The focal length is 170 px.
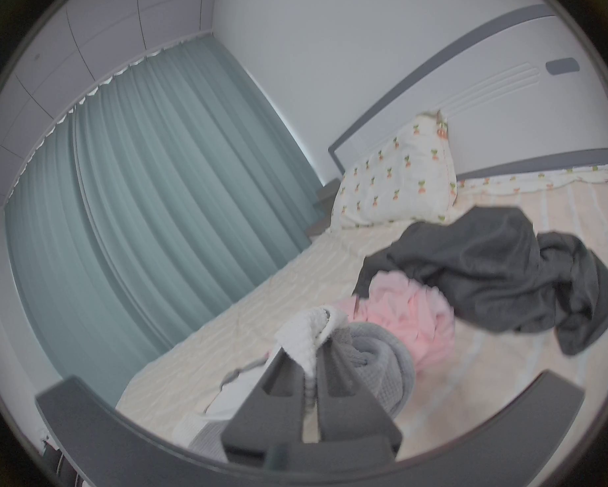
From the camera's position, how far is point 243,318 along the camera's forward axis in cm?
62.3

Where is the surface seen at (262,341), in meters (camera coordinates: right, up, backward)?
(-0.111, -0.265, -0.418)

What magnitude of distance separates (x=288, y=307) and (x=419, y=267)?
0.394 metres

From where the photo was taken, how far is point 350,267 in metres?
0.503

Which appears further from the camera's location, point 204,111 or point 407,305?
point 204,111

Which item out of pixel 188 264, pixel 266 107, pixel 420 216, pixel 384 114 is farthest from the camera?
pixel 266 107

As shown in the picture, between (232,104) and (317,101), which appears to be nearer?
(317,101)

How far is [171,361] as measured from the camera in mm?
593

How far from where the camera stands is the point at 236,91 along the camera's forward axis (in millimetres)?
1102

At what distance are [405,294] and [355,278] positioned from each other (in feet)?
0.773

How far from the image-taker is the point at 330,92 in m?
0.749

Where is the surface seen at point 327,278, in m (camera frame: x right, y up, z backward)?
(0.074, -0.109, -0.533)

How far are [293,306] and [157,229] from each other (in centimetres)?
107.0

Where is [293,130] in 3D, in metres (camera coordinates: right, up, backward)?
(-0.089, 0.926, -1.247)

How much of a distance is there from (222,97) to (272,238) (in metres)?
1.276

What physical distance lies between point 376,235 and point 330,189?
77.8 cm

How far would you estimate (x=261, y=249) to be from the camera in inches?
46.48

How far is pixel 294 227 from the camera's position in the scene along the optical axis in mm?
1351

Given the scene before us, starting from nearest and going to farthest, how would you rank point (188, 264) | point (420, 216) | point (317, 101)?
point (420, 216) < point (317, 101) < point (188, 264)

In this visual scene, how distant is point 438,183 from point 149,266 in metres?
1.542

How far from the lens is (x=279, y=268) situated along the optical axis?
48.94 inches

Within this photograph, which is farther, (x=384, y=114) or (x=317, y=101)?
(x=317, y=101)

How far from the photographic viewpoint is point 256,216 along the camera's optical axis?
3.891 ft
